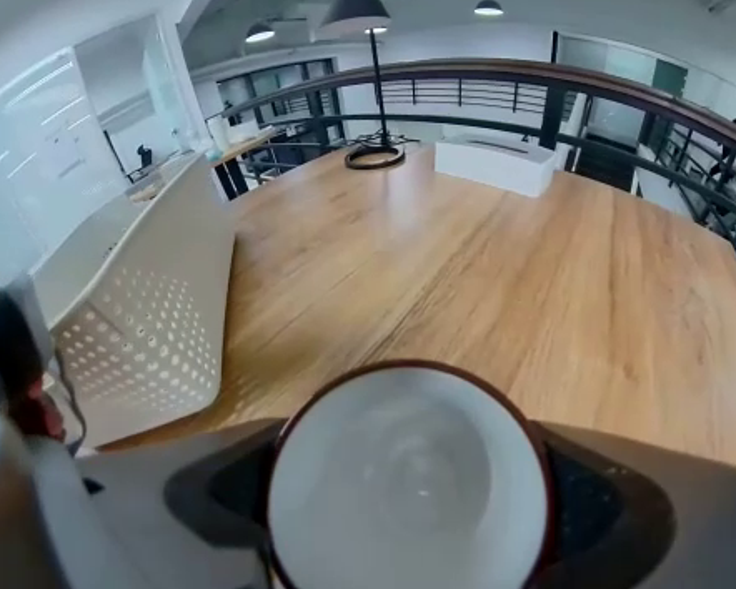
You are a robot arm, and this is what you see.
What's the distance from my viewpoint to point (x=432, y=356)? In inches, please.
7.7 in.

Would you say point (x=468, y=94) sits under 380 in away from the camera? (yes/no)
Yes.

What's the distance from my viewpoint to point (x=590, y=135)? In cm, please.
356.4 cm.

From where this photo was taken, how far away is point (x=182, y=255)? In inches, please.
7.9 in.

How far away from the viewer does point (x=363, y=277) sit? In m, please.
0.276 m.

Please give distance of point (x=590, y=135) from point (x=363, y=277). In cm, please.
667.7 cm.

